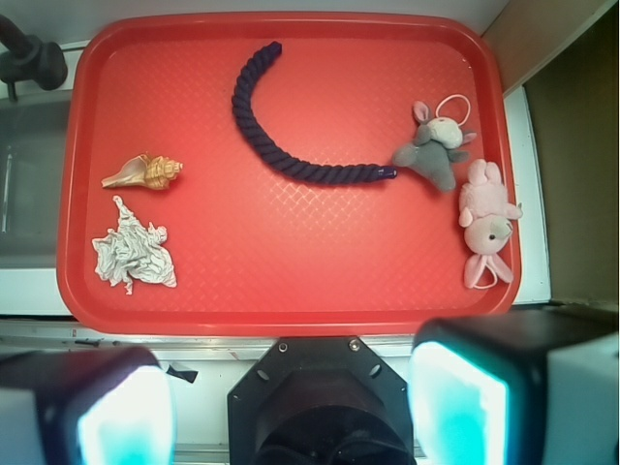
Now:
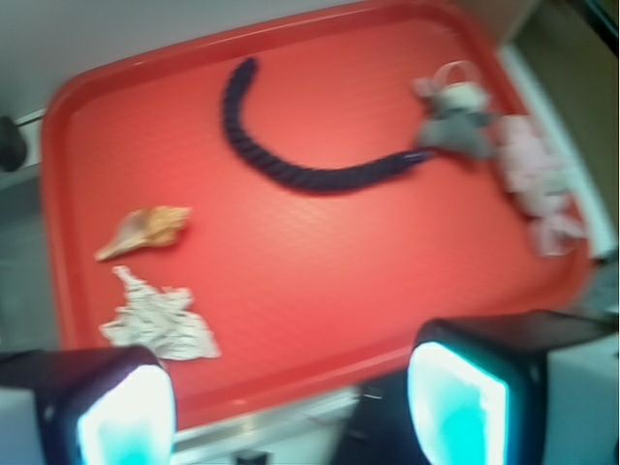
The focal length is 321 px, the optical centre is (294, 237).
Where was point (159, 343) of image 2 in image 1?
[132, 264]
